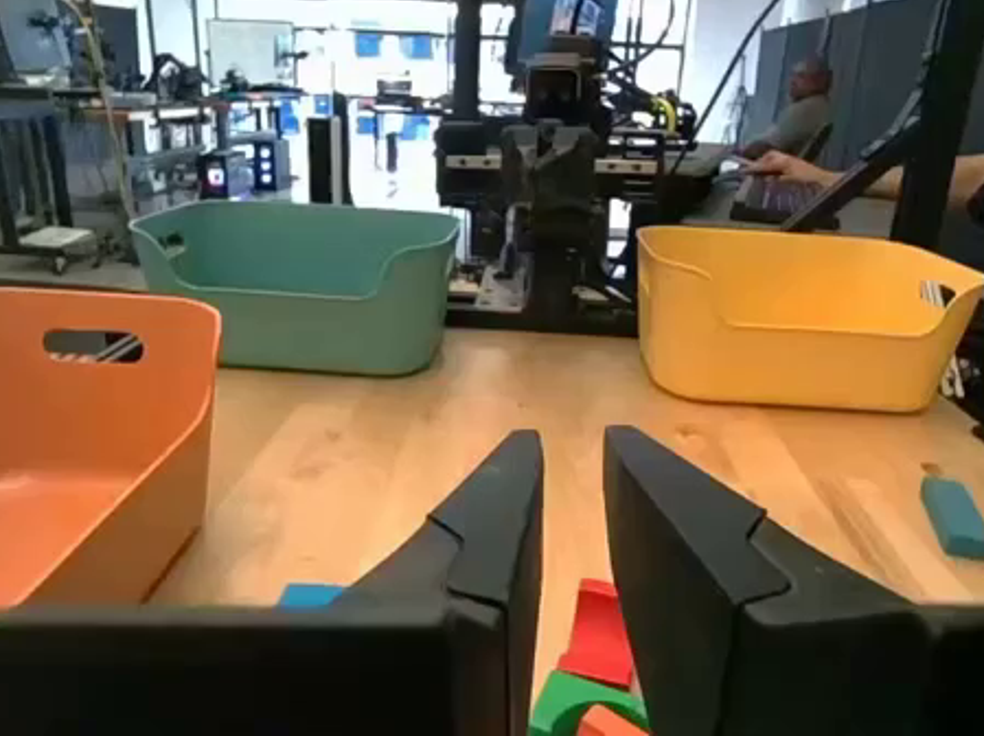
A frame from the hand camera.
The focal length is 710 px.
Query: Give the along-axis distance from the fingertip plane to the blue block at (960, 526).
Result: 10.1in
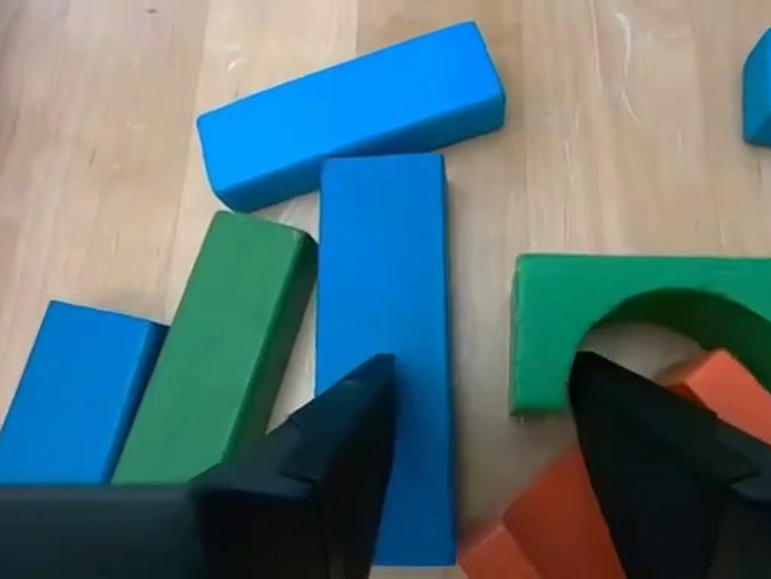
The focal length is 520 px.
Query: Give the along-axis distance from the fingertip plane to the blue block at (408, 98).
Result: 1.7in
